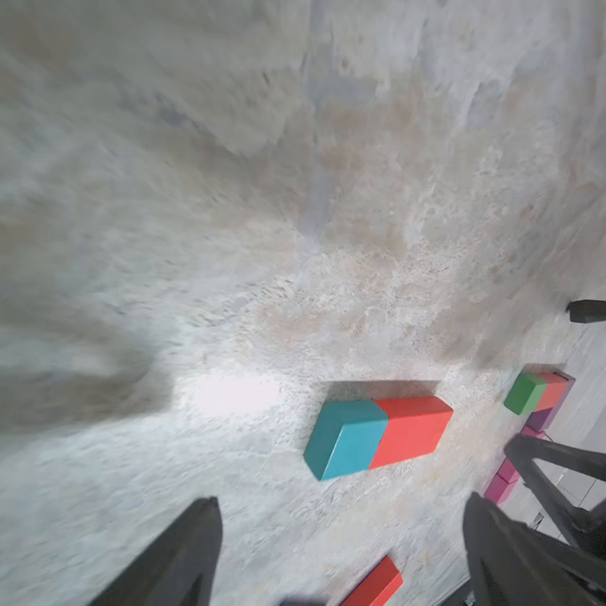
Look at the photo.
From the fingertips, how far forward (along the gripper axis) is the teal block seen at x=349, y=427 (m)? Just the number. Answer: 0.044
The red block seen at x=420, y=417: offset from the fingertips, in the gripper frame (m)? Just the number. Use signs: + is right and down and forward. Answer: [0.039, 0.032, 0.070]
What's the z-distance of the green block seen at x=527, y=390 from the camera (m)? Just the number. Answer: 0.276
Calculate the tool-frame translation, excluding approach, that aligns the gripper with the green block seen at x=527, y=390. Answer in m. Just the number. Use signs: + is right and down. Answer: [0.150, 0.085]
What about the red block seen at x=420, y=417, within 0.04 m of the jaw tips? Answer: No.
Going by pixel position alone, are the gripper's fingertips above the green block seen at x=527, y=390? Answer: No.
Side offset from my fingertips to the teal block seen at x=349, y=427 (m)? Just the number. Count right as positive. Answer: 0.002
